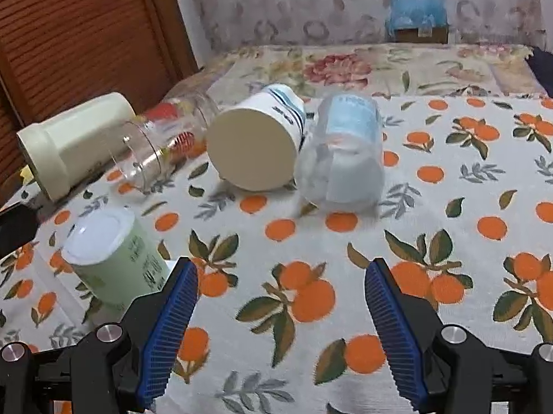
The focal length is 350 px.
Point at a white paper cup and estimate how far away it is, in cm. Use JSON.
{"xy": [253, 139], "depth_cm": 25.0}
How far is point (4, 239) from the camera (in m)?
0.11
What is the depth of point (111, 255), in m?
0.16
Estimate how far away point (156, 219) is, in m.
0.27
